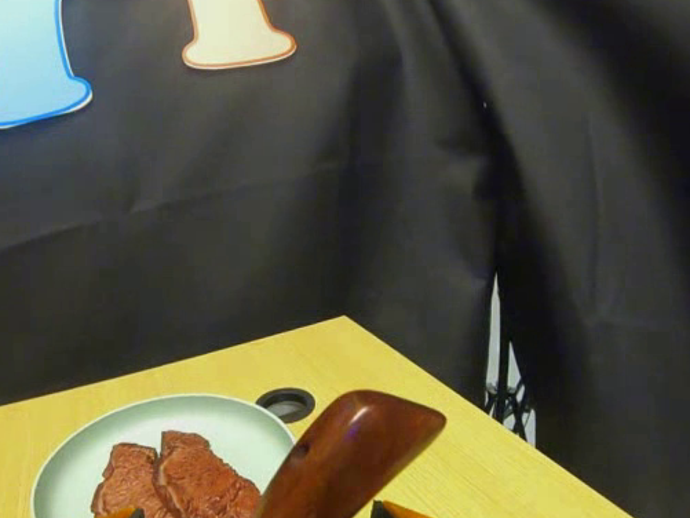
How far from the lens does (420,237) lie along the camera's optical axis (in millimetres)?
651

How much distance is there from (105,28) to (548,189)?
63.6 centimetres

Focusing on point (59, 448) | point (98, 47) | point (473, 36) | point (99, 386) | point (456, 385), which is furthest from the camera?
point (456, 385)

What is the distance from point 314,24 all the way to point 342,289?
1.511 ft

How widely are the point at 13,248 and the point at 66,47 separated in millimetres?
303

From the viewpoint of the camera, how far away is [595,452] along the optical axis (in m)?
0.550

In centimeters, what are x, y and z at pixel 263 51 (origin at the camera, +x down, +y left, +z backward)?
(-33.3, 9.4, -55.3)

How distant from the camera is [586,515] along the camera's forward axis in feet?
0.692

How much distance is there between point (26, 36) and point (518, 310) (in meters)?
0.839

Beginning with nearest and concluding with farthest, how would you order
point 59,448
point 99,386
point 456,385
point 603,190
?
point 59,448
point 99,386
point 603,190
point 456,385

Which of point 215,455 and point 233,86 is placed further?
point 233,86

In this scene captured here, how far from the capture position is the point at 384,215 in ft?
2.089

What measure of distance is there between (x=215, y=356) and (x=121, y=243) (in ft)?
0.642

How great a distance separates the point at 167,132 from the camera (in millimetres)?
503

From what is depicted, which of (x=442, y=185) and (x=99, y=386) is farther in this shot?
(x=442, y=185)

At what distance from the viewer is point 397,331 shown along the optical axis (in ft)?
2.180

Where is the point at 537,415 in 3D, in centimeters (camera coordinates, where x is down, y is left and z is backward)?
(28.6, -35.1, -68.2)

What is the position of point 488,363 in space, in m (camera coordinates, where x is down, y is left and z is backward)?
(0.202, -0.268, -0.762)

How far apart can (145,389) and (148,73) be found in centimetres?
43.6

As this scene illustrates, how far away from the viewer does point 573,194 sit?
0.559 m

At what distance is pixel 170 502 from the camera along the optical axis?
212 millimetres

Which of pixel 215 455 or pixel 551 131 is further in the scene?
pixel 551 131

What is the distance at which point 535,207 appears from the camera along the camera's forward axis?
597 mm
